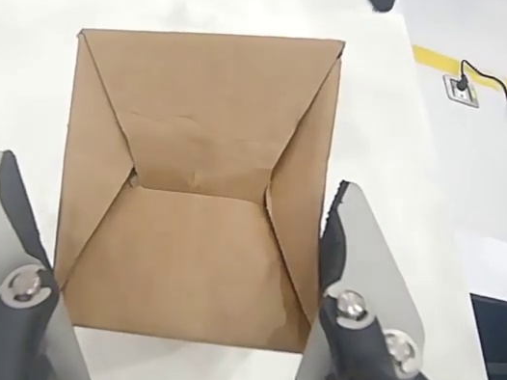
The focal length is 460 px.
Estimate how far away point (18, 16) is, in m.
0.37
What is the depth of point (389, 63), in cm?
49.6
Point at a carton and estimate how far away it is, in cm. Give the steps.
Pixel: (199, 109)
Edges: (179, 339), (211, 33)
Size in the image = sqrt((211 - 179)**2 + (339 - 33)**2) = 308 px
Physical size ~ 8.2 cm
Depth = focal length * physical size / size in the image = 460 * 8.2 / 308 = 12.2 cm
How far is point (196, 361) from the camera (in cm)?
26.0
